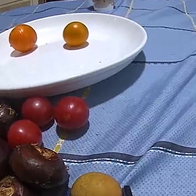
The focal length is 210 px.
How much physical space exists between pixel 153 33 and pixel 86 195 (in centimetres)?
33.8

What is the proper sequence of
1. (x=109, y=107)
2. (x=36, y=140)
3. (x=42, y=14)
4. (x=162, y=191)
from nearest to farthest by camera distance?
(x=162, y=191), (x=36, y=140), (x=109, y=107), (x=42, y=14)

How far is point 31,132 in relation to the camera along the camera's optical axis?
6.15 inches

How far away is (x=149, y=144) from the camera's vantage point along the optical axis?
161 millimetres

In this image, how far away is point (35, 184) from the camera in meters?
0.12

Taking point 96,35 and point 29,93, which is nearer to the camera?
point 29,93

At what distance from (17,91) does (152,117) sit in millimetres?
125

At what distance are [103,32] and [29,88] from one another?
19.9cm

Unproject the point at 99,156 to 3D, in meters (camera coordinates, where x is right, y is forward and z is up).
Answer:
(0.001, 0.157, -0.045)

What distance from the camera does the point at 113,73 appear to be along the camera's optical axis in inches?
8.61

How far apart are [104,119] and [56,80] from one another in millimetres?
55

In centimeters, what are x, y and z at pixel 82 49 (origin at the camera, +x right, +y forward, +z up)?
(-2.2, 30.5, 7.1)

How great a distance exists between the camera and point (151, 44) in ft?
1.08

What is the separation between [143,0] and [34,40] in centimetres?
44.5

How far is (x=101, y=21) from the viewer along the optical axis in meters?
0.36

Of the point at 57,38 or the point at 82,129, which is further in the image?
the point at 57,38

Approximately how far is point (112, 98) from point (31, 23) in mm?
252

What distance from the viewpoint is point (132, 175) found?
138 millimetres

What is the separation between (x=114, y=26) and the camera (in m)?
0.34

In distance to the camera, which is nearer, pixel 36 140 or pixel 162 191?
pixel 162 191

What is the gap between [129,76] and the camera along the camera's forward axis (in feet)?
0.82

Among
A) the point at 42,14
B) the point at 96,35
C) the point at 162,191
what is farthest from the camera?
the point at 42,14

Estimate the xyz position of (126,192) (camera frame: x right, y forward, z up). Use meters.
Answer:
(0.015, 0.104, -0.050)
